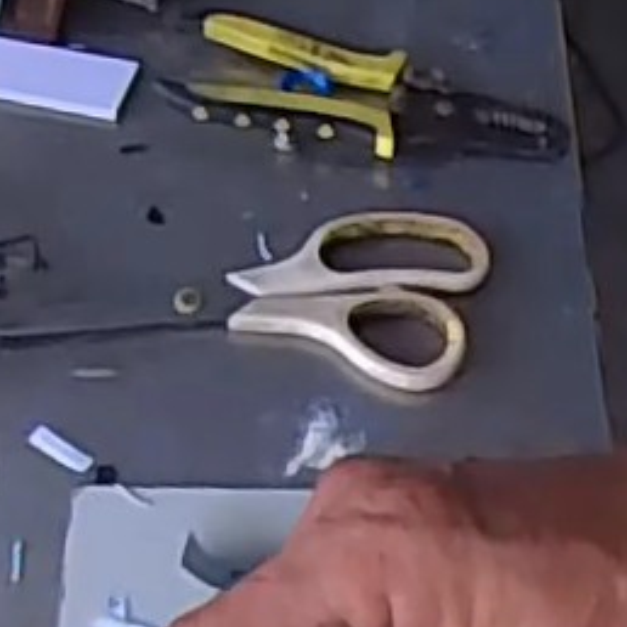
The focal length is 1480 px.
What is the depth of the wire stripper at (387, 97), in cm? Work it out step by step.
Edges: (191, 70), (557, 157)
Real size ≈ 16.3 cm
Apparent size = √((557 - 191)² + (157 - 70)²) = 376 px
Distance from the camera = focal length × real size / apparent size = 1480 × 16.3 / 376 = 64.2 cm
